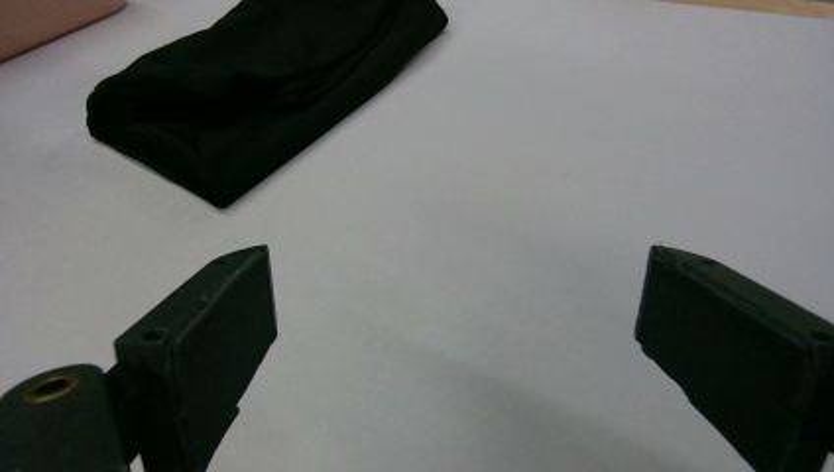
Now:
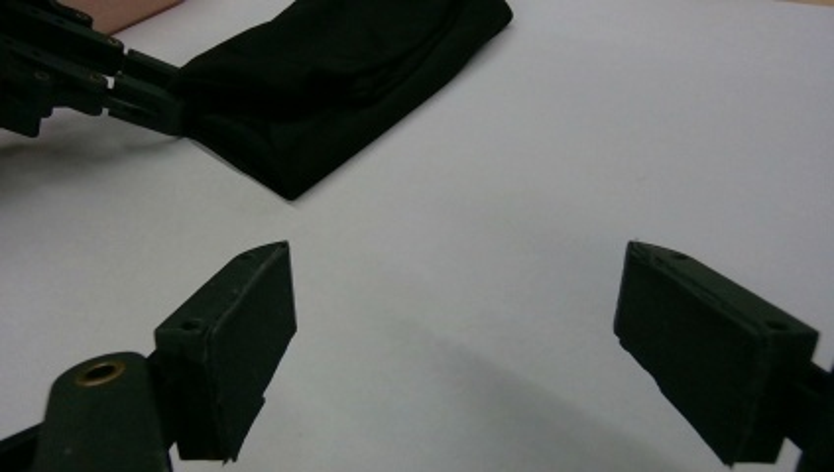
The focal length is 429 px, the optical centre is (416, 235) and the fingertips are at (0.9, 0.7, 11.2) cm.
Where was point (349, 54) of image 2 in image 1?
[280, 60]
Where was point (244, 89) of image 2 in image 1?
[171, 98]
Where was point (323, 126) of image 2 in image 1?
[254, 133]
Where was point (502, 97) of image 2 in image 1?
[437, 99]
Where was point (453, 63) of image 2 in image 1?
[389, 68]
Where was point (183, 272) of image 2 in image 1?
[108, 285]
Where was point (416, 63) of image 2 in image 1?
[350, 69]
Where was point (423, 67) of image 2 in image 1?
[358, 72]
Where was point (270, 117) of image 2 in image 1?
[199, 125]
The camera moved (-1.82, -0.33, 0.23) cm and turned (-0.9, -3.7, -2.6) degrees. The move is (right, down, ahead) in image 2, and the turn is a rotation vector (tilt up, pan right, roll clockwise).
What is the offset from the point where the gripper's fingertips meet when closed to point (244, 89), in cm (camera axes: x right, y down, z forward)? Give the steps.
Same point in image 1: (171, 98)
Lens distortion: small, but the shift is too small to rely on once the turn is undone
Depth by eye ≈ 22.6 cm
Right of the camera = (x − centre x) × depth ÷ focal length = (244 − 416) × 22.6 ÷ 429 = -9.1 cm
Down from the camera = (y − centre y) × depth ÷ focal length = (89 − 235) × 22.6 ÷ 429 = -7.7 cm
Offset = (right, down, depth) − fingertips = (-9.1, -7.7, 22.6) − (0.9, 0.7, 11.2) = (-10.0, -8.4, 11.4) cm
Between the fingers? no
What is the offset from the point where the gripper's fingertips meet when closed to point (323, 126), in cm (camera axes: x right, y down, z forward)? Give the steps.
Same point in image 1: (254, 133)
Lens distortion: small
Corrected for the turn = (254, 133) rotated by (0.9, 3.7, 2.6) degrees = (289, 122)
Disparity in x = 289 − 323 = -34 px
Pixels from centre = 289 − 416 = -127 px
Depth = (focal length × move right − pixels from centre × move ahead) ÷ disparity = (429 × (-1.82) − (-127) × 0.23) ÷ (-34) = (-780.78 − (-29.21)) ÷ (-34) = -751.57 ÷ (-34) = 22.1 cm
Right of the camera = (x − centre x) × depth ÷ focal length = (323 − 416) × 22.1 ÷ 429 = -4.8 cm
Down from the camera = (y − centre y) × depth ÷ focal length = (126 − 235) × 22.1 ÷ 429 = -5.6 cm
Offset = (right, down, depth) − fingertips = (-4.8, -5.6, 22.1) − (0.9, 0.7, 11.2) = (-5.7, -6.3, 10.9) cm
Between the fingers? no
